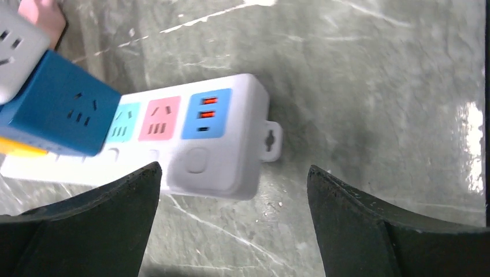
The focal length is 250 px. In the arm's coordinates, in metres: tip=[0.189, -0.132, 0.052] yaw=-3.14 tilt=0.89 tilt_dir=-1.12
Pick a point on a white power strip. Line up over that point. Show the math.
White power strip: at (195, 126)
Spot straight below the gripper: (234, 169)
Error right in the picture ≈ -0.031 m
Error up in the picture ≈ 0.024 m
Picture right, in the arm's axes = (cos(yaw), sin(yaw)) = (cos(-3.14), sin(-3.14)) = (-1.000, -0.002)
Picture up, in the arm's axes = (-sin(yaw), cos(yaw)) = (0.002, -1.000)
Move = error right * picture right + error up * picture up = -0.031 * (-1.000, -0.002) + 0.024 * (0.002, -1.000) = (0.031, -0.024) m
New position = tip + move = (0.189, -0.132) + (0.031, -0.024) = (0.220, -0.156) m
Distance to move = sqrt(0.031^2 + (-0.024)^2) = 0.039 m
Lined up before moving (within 0.02 m)? 0.039 >= 0.02, so no
